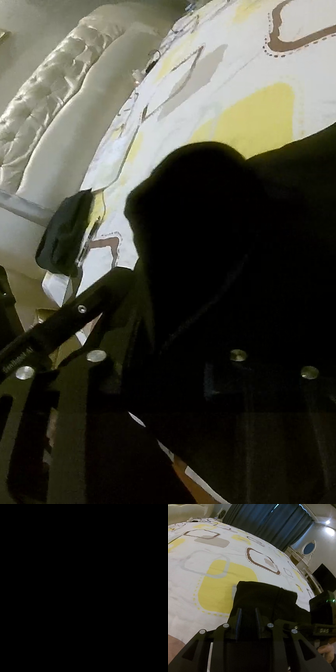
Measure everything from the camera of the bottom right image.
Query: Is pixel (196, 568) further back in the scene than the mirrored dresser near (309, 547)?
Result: No.
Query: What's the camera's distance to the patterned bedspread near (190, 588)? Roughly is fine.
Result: 15 centimetres.
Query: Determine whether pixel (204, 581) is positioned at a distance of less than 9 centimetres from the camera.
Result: No.
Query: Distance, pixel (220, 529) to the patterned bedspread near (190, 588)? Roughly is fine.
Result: 77 centimetres.
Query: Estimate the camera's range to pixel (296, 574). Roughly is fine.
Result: 85 centimetres.
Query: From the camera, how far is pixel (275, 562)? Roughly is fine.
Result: 63 centimetres.
